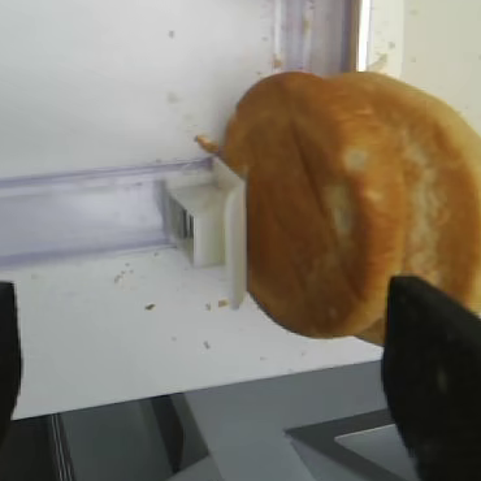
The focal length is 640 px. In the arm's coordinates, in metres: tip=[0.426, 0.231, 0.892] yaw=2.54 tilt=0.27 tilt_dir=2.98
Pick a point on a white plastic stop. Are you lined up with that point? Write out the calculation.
White plastic stop: at (217, 226)
Spot straight below the gripper: (116, 168)
Offset right in the picture ≈ 0.027 m
Offset up in the picture ≈ -0.012 m
Picture right, in the arm's axes = (cos(yaw), sin(yaw)) = (cos(2.54), sin(2.54)) = (-0.824, 0.566)
Picture up, in the arm's axes = (-sin(yaw), cos(yaw)) = (-0.566, -0.824)
Move = offset right × picture right + offset up × picture up = 0.027 × (-0.824, 0.566) + (-0.012) × (-0.566, -0.824) = (-0.015, 0.025) m
Target = tip + move = (0.426, 0.231) + (-0.015, 0.025) = (0.411, 0.256) m
Length of the move = √((-0.015)² + 0.025²) = 0.029 m
Lined up (within 0.02 m)? 0.029 ≥ 0.02, so no
